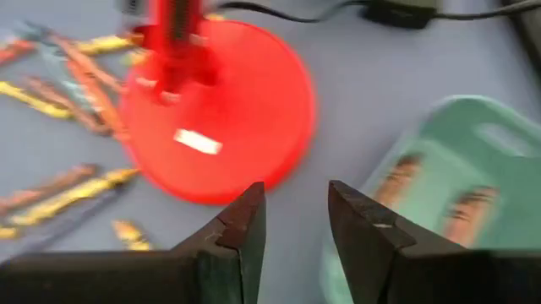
**Question:** Must the end effector translate rightward to align with the yellow crayon at (49,109)? Yes or no?
**Answer:** no

**Question:** Depth estimate for the green tray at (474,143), please.
**Answer:** It's about 19.6 cm away.

**Question:** Left or right of the claw is the green tray?
**Answer:** right

**Question:** From the fingertips, how far forward (along the gripper axis) is the yellow crayon at (49,109)?
**Answer:** About 12.5 cm along the axis.

